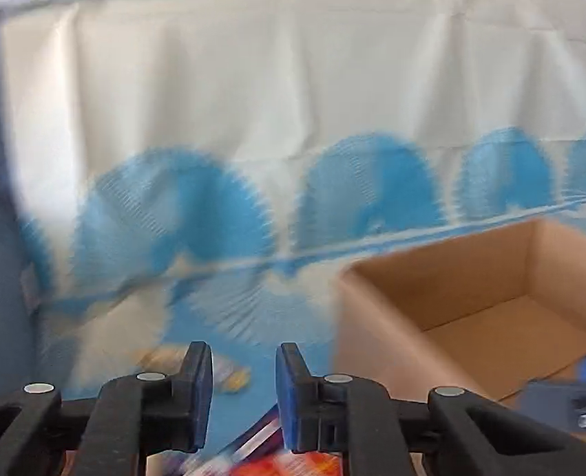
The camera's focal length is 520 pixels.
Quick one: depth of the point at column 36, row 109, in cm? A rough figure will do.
57
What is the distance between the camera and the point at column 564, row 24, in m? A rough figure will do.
0.89
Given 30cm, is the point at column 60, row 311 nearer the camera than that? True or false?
false
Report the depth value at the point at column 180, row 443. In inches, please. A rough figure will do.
4
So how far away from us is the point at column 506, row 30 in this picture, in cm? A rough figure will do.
83
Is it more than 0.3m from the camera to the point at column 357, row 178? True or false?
true
